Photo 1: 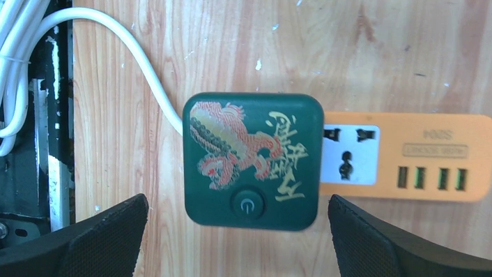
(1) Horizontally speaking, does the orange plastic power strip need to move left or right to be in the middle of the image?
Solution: left
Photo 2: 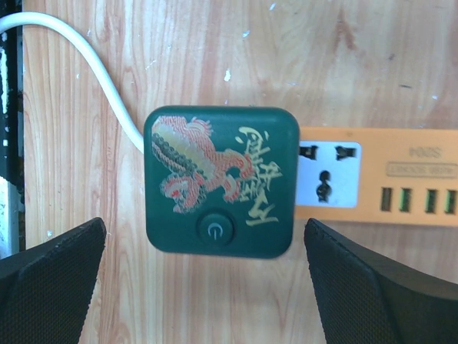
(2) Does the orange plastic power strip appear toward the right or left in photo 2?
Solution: right
